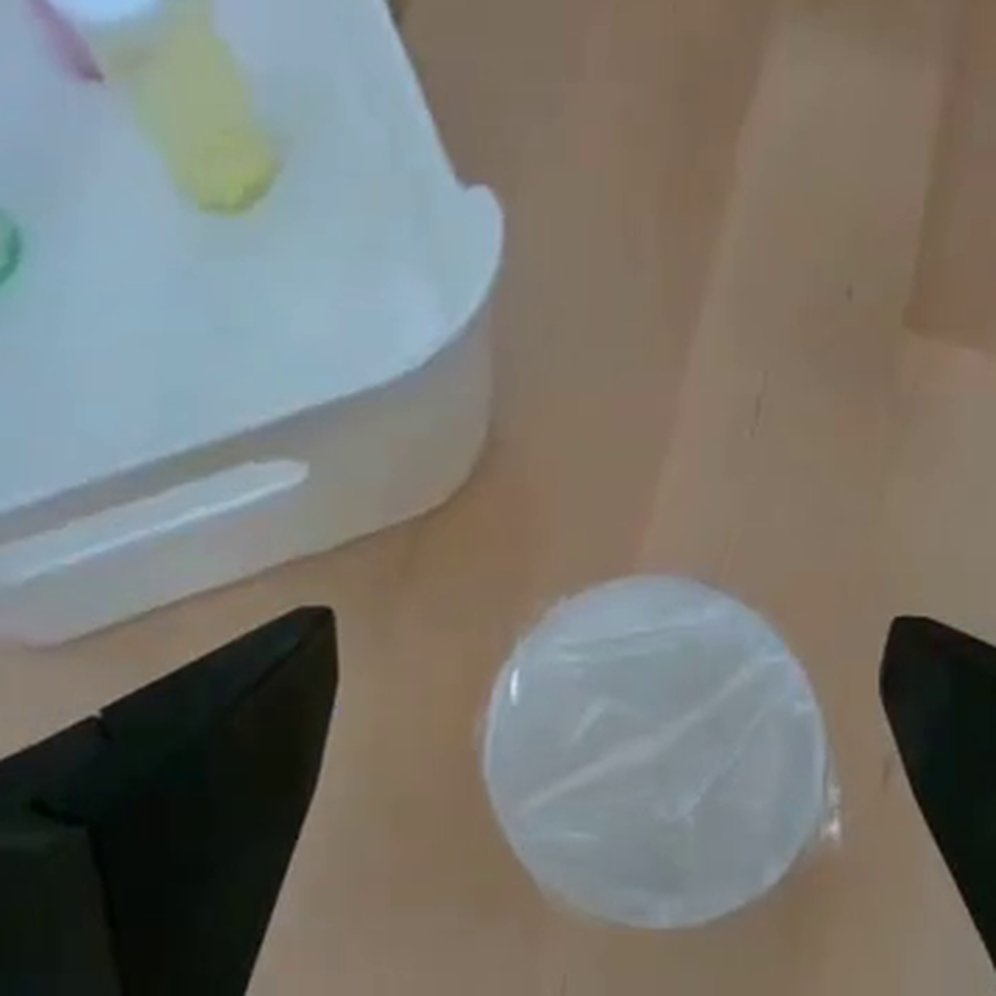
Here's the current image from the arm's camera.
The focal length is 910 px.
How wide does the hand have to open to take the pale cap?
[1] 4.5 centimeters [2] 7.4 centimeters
1
